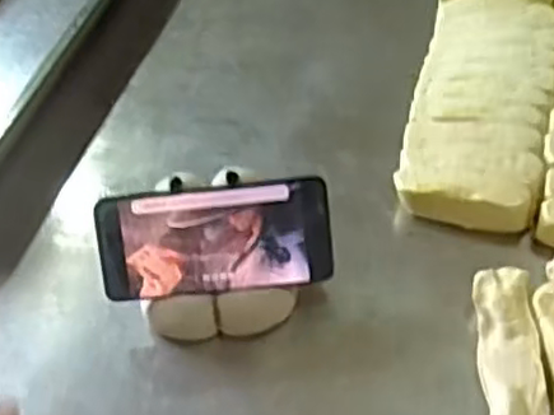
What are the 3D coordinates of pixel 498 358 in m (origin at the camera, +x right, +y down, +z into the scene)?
(0.145, 0.099, 0.542)

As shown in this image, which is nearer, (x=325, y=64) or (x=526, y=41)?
(x=526, y=41)

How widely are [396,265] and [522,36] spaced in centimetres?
24.2

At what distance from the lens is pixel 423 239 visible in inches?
25.36

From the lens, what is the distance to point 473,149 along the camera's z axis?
64.6 cm

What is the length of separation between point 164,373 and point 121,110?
31.2cm

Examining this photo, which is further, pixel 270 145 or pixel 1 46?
pixel 1 46

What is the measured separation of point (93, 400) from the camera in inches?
22.75

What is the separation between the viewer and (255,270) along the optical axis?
0.592 metres

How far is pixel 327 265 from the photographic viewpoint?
591 mm

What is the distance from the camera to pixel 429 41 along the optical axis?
0.787m

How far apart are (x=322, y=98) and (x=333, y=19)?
0.383 ft

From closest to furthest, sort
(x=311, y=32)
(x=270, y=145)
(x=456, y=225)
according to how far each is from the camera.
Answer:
1. (x=456, y=225)
2. (x=270, y=145)
3. (x=311, y=32)

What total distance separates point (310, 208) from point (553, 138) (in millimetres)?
204

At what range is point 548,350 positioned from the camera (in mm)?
538

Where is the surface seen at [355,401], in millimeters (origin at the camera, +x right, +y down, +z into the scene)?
(53, 129, 551)

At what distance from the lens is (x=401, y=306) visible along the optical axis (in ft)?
1.983

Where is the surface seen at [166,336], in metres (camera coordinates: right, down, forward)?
(-0.080, 0.093, 0.598)

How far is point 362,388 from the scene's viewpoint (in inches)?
21.96

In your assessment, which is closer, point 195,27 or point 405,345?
point 405,345

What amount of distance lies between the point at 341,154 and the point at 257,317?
0.620 feet

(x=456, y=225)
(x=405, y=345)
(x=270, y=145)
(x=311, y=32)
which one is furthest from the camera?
(x=311, y=32)

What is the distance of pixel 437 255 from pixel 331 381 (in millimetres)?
135
